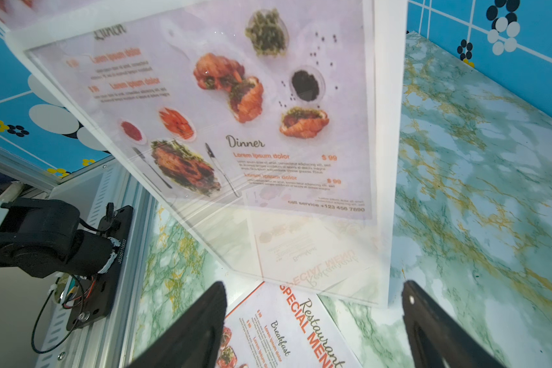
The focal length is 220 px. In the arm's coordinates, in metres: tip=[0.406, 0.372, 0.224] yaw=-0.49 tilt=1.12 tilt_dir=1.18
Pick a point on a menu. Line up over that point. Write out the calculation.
Menu: pixel (280, 330)
Going straight down, the gripper lands at: (344, 325)
Gap right in the image ≈ -0.081 m
Gap up in the image ≈ -0.005 m
Image right, in the arm's axes = (cos(yaw), sin(yaw)) = (cos(-0.49), sin(-0.49)) = (0.882, -0.471)
Image up, in the arm's axes = (-sin(yaw), cos(yaw)) = (0.471, 0.882)
Move = gap right × image right + gap up × image up = -0.081 × (0.882, -0.471) + (-0.005) × (0.471, 0.882) = (-0.074, 0.034) m
Goal = tip + move = (0.406, 0.372) + (-0.074, 0.034) = (0.332, 0.406) m
Length of the move = √((-0.074)² + 0.034²) = 0.081 m
Lined up before the move (within 0.02 m)? 0.081 ≥ 0.02, so no
